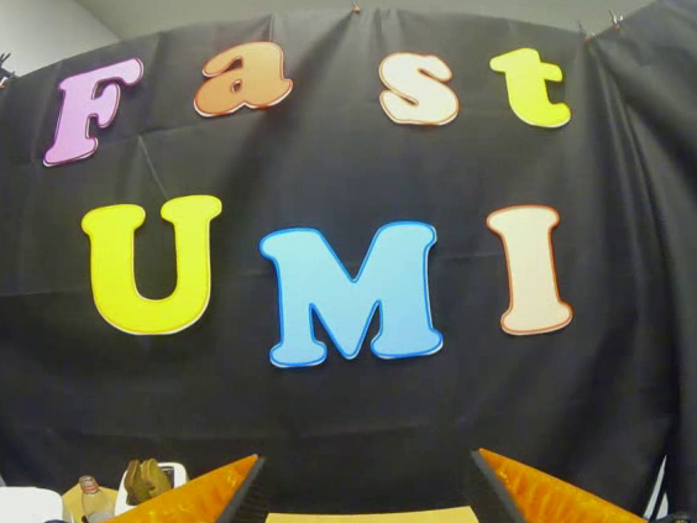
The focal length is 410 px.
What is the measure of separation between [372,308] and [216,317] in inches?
12.34

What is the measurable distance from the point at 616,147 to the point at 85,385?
1476 millimetres

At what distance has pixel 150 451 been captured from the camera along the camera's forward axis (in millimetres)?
719

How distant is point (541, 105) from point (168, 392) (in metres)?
1.178

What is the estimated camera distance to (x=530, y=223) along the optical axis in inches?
31.62

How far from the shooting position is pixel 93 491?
1.401 feet

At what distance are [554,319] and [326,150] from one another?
63.9cm

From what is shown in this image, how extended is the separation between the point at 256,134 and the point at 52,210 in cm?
54.9

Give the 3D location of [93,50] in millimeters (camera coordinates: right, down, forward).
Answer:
(-763, -742, 840)

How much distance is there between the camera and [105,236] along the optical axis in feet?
2.502

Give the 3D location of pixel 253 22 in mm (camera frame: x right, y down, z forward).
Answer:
(-259, -741, 876)

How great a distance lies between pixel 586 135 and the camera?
0.861m

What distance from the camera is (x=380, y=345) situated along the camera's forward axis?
30.05 inches

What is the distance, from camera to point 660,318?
0.702 metres

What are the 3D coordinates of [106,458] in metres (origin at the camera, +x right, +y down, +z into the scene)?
(-0.588, 0.513, 0.710)

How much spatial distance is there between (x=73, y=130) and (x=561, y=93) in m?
1.294

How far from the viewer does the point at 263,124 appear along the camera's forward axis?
821 millimetres

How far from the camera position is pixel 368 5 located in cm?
96.2
